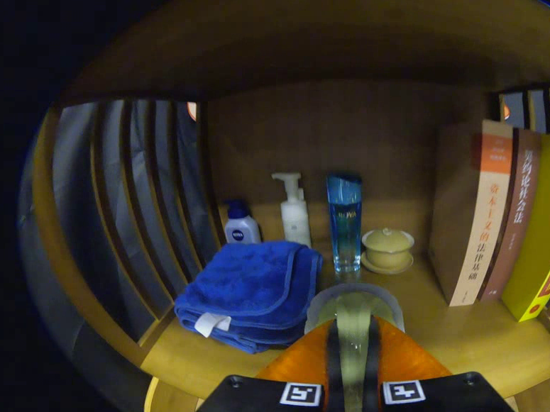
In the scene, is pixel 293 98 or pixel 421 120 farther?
pixel 293 98

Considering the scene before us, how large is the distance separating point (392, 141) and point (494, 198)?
21.9cm

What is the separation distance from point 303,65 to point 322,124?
0.129 meters

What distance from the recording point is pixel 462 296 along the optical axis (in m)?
0.211

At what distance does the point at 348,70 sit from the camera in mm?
302

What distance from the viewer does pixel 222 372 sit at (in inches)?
7.92

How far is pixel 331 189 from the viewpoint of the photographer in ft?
1.131

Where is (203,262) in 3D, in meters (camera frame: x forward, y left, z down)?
(0.425, 0.144, 0.115)

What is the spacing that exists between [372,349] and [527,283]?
0.267m

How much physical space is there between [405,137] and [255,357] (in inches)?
17.27

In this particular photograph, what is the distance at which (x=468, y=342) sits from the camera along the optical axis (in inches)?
5.93

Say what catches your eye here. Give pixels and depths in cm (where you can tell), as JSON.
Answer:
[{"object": "folded blue towel", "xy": [251, 291], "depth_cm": 25.9}, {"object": "clear glass cup", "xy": [355, 303]}, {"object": "tabletop", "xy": [458, 326], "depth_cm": 18.3}]

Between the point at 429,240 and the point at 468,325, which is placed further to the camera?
the point at 429,240

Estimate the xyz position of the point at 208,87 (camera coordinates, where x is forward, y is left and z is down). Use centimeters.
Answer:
(34.8, 13.6, -23.4)

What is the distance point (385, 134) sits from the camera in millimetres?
348

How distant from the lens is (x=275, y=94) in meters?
0.386

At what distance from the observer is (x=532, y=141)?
12.9 centimetres
